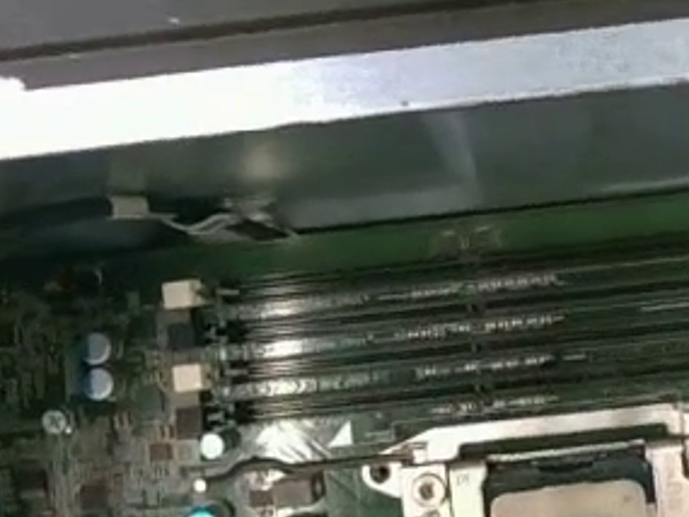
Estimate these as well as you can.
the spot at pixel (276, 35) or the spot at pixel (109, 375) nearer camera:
The spot at pixel (276, 35)
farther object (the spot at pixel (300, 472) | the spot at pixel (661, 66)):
The spot at pixel (300, 472)
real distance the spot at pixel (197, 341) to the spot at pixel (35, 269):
0.053 m
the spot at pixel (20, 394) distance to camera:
0.263 m
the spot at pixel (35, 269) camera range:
0.261 m
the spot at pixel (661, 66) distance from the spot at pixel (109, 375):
0.186 m
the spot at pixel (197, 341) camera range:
0.237 m
